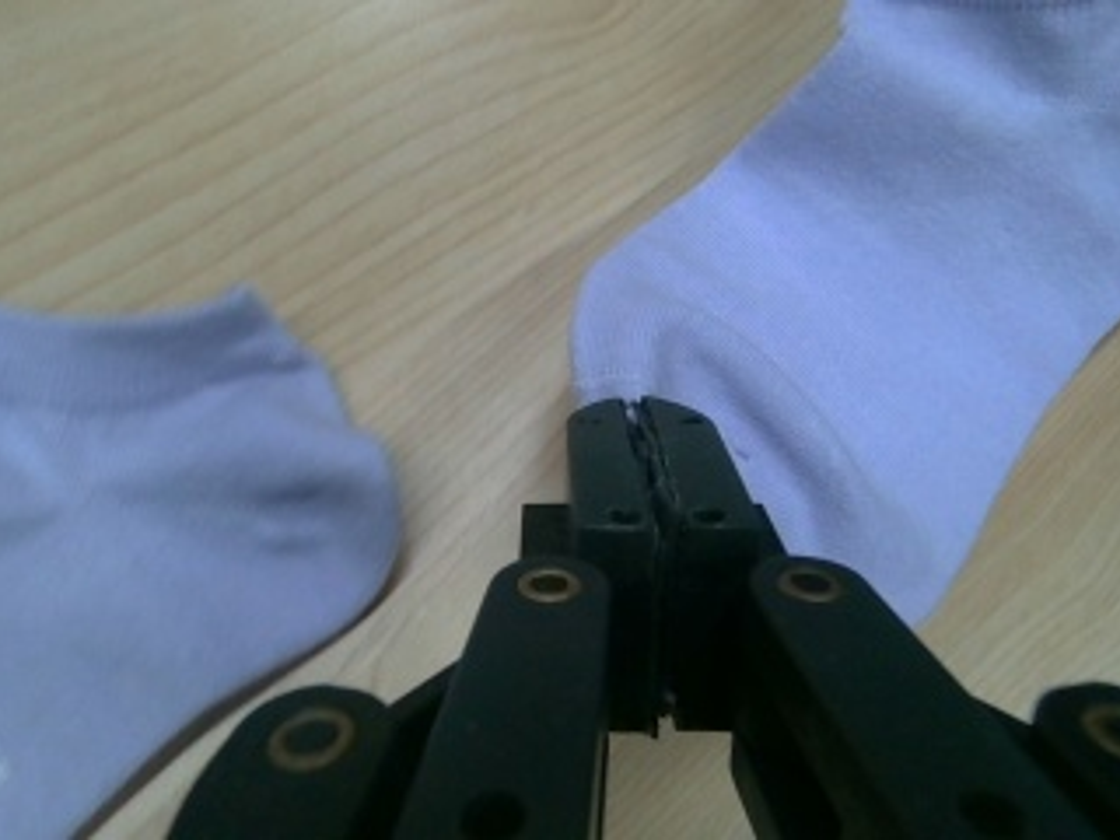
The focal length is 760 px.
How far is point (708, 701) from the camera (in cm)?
8.2
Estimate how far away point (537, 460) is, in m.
0.15
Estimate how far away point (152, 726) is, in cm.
12.3
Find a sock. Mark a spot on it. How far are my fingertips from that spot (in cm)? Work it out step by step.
Where the fingertips would meet: pixel (618, 470), depth: about 11.4 cm
Sock: pixel (869, 295), depth: about 16.8 cm
Forward = object depth - fingertip depth = 16.8 - 11.4 = 5.4 cm
Right of the fingertips: about 6.0 cm
Down from the fingertips: about -3.5 cm
Total distance = sqrt(forward^2 + right^2 + down^2) = sqrt(5.4^2 + 6.0^2 + (-3.5)^2) = 8.8 cm
